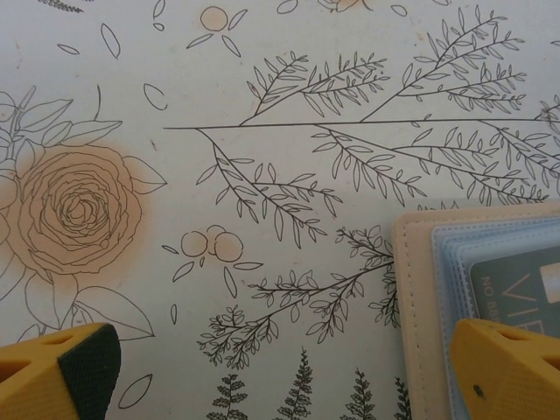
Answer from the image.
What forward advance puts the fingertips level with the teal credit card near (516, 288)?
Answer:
Approximately 0.012 metres.
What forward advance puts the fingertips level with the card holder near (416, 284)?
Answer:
Approximately 0.020 metres.
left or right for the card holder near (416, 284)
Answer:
Right.
